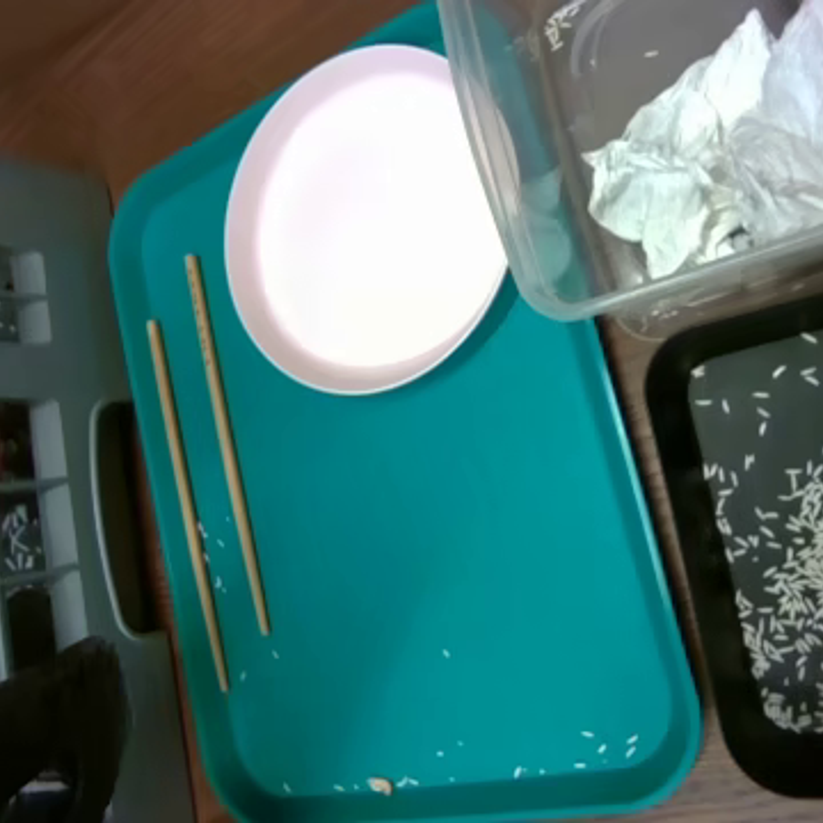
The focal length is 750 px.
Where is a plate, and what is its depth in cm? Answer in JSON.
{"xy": [364, 252], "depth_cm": 40.9}
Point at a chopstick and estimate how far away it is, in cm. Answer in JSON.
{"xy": [193, 261], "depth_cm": 46.9}
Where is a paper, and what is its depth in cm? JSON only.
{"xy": [725, 172], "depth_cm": 29.4}
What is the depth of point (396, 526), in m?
0.40
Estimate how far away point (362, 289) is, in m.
0.41
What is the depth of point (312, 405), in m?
0.43
